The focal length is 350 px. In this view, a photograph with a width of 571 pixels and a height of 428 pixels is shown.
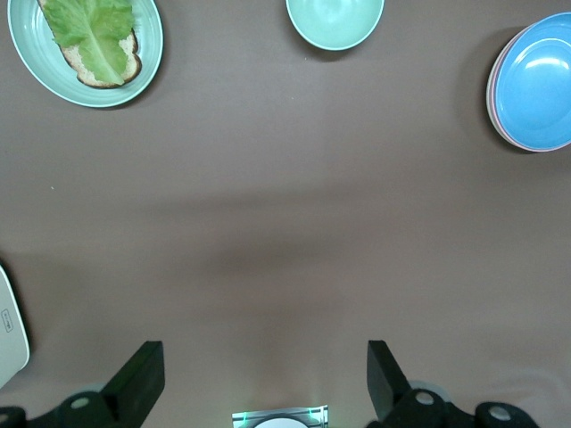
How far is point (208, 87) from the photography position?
0.53m

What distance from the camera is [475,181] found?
0.60 meters

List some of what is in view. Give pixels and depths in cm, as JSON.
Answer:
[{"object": "blue dish", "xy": [535, 85], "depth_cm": 55.3}]

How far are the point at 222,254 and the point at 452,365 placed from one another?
51.4cm

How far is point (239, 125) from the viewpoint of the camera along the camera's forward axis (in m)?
0.54

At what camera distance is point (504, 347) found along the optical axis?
0.69m

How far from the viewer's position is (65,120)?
20.50 inches

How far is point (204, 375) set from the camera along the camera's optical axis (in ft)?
2.15

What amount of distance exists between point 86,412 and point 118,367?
635mm

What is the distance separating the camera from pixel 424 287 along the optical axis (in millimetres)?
643

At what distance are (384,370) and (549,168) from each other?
657 mm

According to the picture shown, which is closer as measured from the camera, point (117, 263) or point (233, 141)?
point (233, 141)

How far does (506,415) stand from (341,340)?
0.59 metres

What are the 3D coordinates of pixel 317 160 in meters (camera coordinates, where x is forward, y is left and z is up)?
(0.567, -0.047, 0.093)

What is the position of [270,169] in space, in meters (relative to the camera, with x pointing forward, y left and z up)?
(0.564, 0.029, 0.078)

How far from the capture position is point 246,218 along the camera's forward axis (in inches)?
22.88

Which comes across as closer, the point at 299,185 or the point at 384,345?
the point at 384,345

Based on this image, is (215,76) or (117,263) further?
(117,263)
